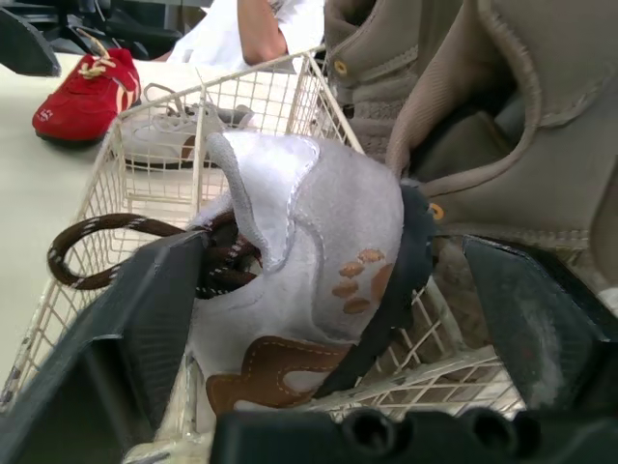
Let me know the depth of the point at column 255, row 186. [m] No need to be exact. I'd say 0.09 m.
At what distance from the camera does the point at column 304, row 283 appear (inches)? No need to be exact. 4 in.
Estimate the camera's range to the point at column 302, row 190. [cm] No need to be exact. The depth is 10 cm.
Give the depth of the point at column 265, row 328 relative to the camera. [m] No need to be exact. Close to 0.10 m.
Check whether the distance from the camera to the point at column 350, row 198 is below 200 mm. yes
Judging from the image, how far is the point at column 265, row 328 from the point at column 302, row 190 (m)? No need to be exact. My estimate is 0.04 m.
